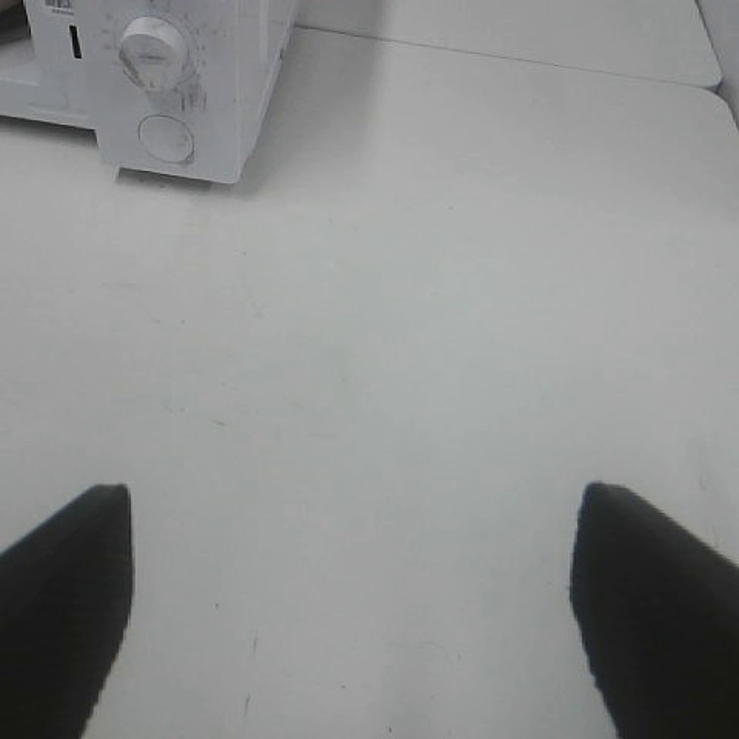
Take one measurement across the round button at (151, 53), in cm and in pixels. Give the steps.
Physical span ≈ 3.8 cm
Endpoints: (119, 53), (188, 53)
Apparent span = 188 - 119 = 69 px
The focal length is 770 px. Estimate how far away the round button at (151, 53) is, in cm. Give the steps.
Depth = focal length × physical span / apparent span = 770 × 3.8 / 69 = 42.4 cm
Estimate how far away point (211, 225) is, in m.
0.511
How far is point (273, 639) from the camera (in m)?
0.343
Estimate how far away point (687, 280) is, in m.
0.525
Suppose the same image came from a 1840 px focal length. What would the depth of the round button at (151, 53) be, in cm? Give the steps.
Depth = focal length × physical span / apparent span = 1840 × 3.8 / 69 = 101.3 cm
